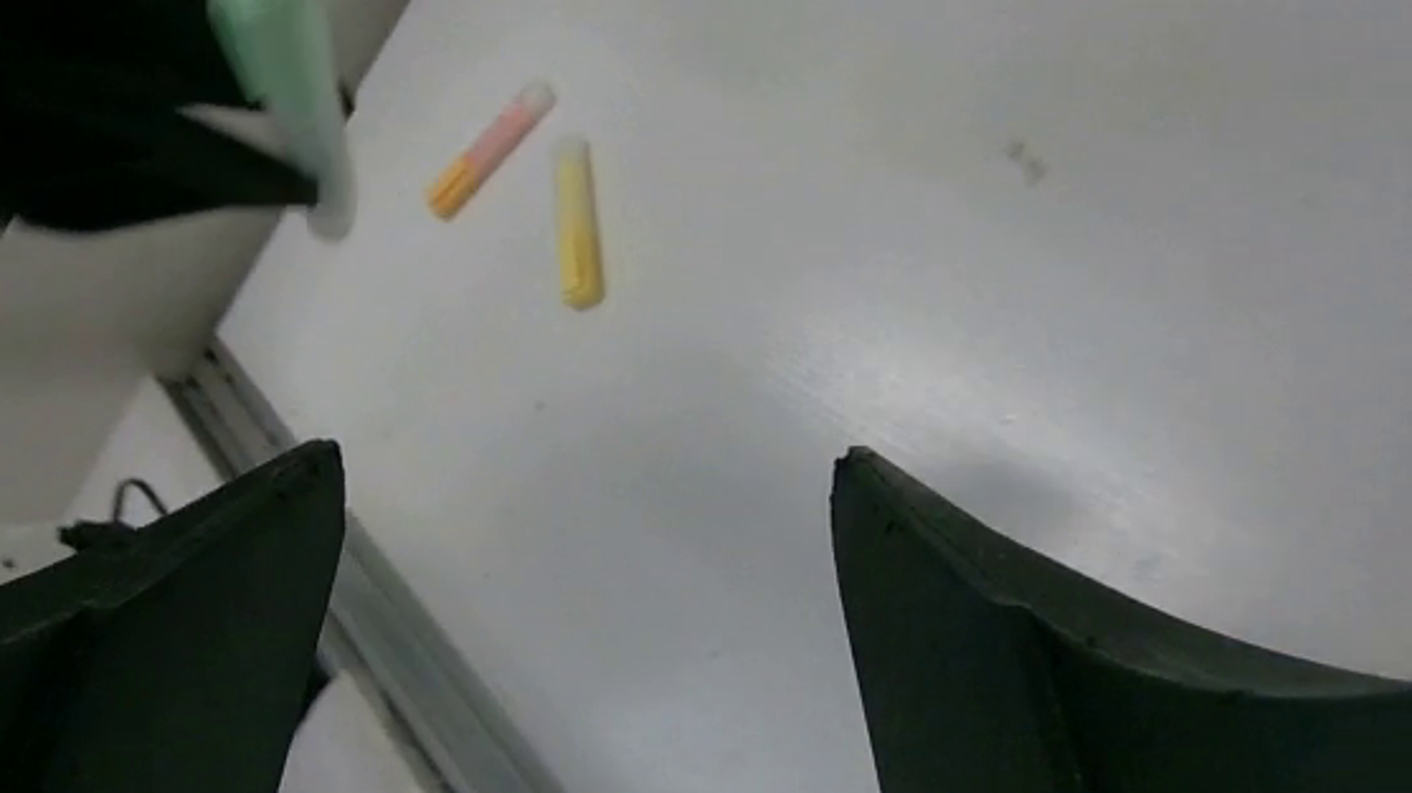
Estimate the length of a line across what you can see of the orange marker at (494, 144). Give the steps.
Physical size ≈ 11.6 cm
Opposite edges: (434, 208), (550, 87)
Apparent size = sqrt((550 - 434)^2 + (208 - 87)^2) = 168 px
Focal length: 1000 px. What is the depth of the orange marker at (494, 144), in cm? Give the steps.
Depth = focal length * physical size / apparent size = 1000 * 11.6 / 168 = 69.0 cm
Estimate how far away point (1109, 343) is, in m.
0.414
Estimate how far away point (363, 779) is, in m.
0.583
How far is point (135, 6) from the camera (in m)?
0.266
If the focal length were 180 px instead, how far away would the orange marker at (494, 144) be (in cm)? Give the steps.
Depth = focal length * physical size / apparent size = 180 * 11.6 / 168 = 12.4 cm
